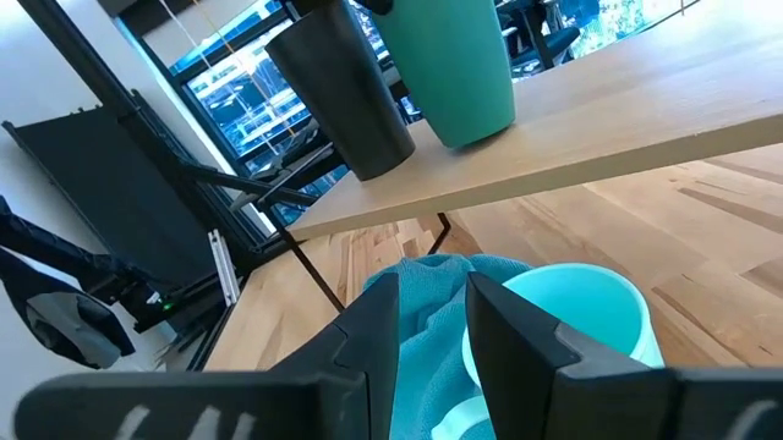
Operator: how much the gripper must go left-right, up-down and front-back for touching the mug located at (580, 292)?
Robot: right 9.0 cm; down 5.9 cm; forward 9.5 cm
